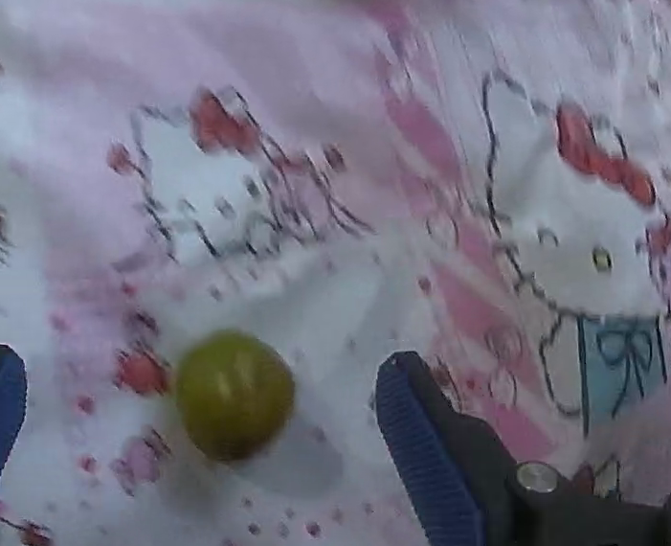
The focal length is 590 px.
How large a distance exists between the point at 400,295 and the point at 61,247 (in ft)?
0.331

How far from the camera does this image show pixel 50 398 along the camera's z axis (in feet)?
0.431

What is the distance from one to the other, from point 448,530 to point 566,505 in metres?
0.018

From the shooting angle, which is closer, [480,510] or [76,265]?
[480,510]

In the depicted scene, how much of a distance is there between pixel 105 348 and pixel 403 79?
0.449 feet

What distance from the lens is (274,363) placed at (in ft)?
0.467

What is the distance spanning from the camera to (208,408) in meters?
0.131

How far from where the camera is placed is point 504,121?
0.723ft

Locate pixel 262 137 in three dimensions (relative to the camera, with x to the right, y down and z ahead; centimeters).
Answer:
(-2.2, -4.2, 17.8)

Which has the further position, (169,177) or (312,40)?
(312,40)

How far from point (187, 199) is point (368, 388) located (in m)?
0.074

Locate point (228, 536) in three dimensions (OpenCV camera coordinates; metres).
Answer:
(-0.025, 0.070, 0.143)

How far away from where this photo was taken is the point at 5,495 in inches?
4.76

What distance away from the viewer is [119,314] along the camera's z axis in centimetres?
14.3

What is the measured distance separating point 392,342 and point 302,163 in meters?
0.062

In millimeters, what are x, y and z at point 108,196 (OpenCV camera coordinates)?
(-59, -20, 146)

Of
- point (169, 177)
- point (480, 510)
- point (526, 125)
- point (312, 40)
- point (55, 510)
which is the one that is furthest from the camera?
point (526, 125)

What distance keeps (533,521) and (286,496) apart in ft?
0.296

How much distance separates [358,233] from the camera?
183 mm

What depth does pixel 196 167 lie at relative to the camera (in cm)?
16.3

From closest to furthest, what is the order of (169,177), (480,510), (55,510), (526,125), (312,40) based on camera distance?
1. (480,510)
2. (55,510)
3. (169,177)
4. (312,40)
5. (526,125)

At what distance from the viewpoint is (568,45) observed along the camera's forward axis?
24.5cm

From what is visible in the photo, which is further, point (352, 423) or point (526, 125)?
point (526, 125)
